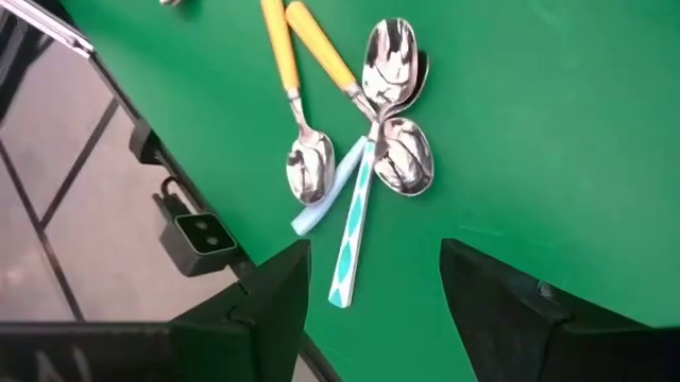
1. Is the gripper's aim off the spoon near x=310, y=163 by no more than 5 cm? Yes or no?
yes
2. How far forward along the gripper's pointing direction does the spoon near x=310, y=163 sit relative to the gripper's fingertips?
about 14.9 cm
3. Along the gripper's pointing direction, how far is the fingertip plane from the light blue handle near x=303, y=223?
about 14.1 cm
4. To center the gripper on the light blue handle near x=303, y=223, go left or right?
left
